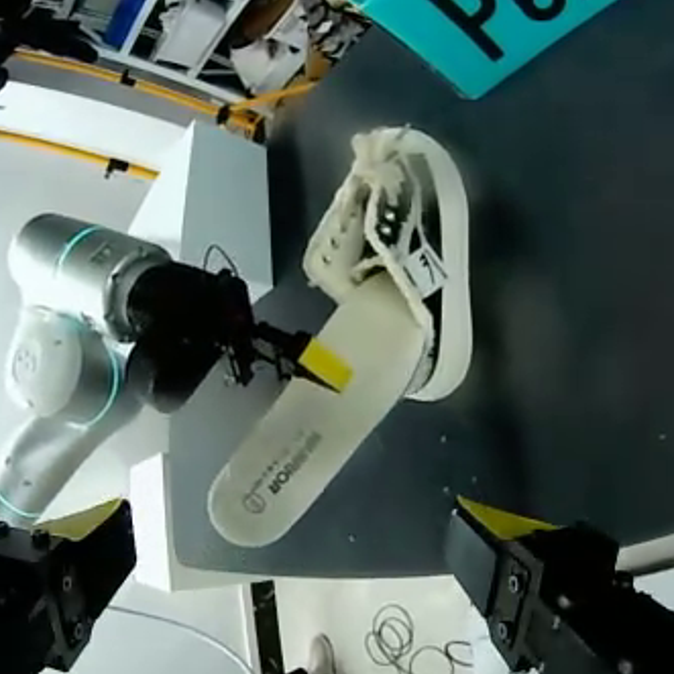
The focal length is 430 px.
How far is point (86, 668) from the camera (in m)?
1.201
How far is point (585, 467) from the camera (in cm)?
23.2
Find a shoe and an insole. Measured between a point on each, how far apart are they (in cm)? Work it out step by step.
Shoe: pixel (412, 241), depth: about 31.5 cm
Insole: pixel (296, 438), depth: about 29.1 cm
Gap in the image plane: about 17.1 cm
Depth gap = 31.5 - 29.1 = 2.4 cm
Straight-line distance = sqrt(gap in the image plane^2 + depth gap^2) = sqrt(17.1^2 + 2.4^2) = 17.3 cm
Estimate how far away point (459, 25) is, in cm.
26.0
